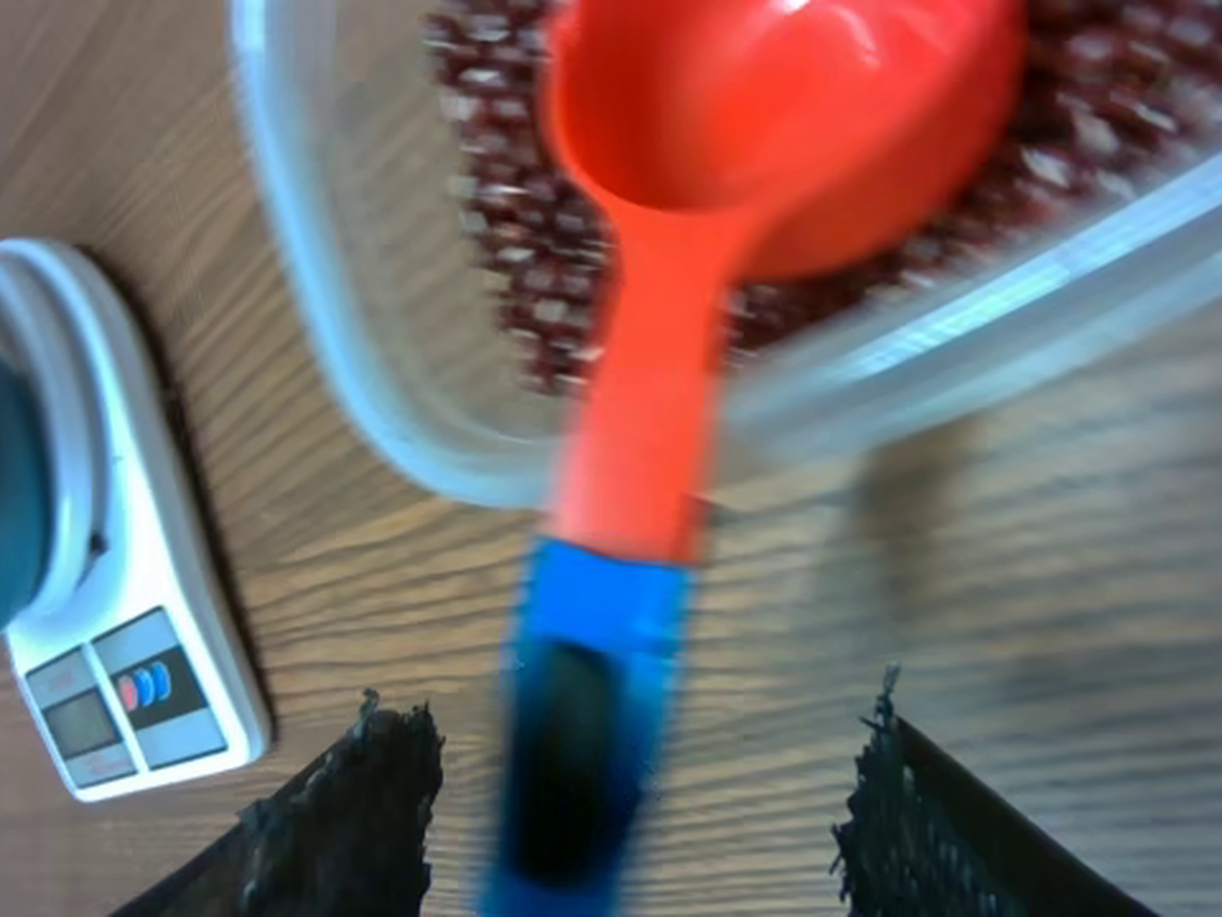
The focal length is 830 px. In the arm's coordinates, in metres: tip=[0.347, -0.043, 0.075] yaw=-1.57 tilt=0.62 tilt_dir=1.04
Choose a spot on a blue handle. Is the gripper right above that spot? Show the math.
Blue handle: at (602, 615)
Spot straight below the gripper: (653, 758)
Error right in the picture ≈ -0.001 m
Error up in the picture ≈ 0.018 m
Picture right, in the arm's axes = (cos(yaw), sin(yaw)) = (cos(-1.57), sin(-1.57)) = (0.001, -1.000)
Picture up, in the arm's axes = (-sin(yaw), cos(yaw)) = (1.000, 0.001)
Move = error right × picture right + error up × picture up = -0.001 × (0.001, -1.000) + 0.018 × (1.000, 0.001) = (0.018, 0.001) m
Target = tip + move = (0.347, -0.043) + (0.018, 0.001) = (0.365, -0.042) m
Length of the move = √(0.018² + 0.001²) = 0.018 m
Lined up (within 0.02 m)? 0.018 < 0.02, so yes
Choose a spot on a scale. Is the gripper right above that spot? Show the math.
Scale: at (133, 671)
Spot straight below the gripper: (653, 758)
Error right in the picture ≈ -0.270 m
Error up in the picture ≈ -0.075 m, after correcting for the viewing angle (in raw pixels, the point is above the landing spot)
Picture right, in the arm's axes = (cos(yaw), sin(yaw)) = (cos(-1.57), sin(-1.57)) = (0.001, -1.000)
Picture up, in the arm's axes = (-sin(yaw), cos(yaw)) = (1.000, 0.001)
Move = error right × picture right + error up × picture up = -0.270 × (0.001, -1.000) + (-0.075) × (1.000, 0.001) = (-0.075, 0.270) m
Target = tip + move = (0.347, -0.043) + (-0.075, 0.270) = (0.272, 0.227) m
Length of the move = √((-0.075)² + 0.270²) = 0.280 m
Lined up (within 0.02 m)? 0.280 ≥ 0.02, so no
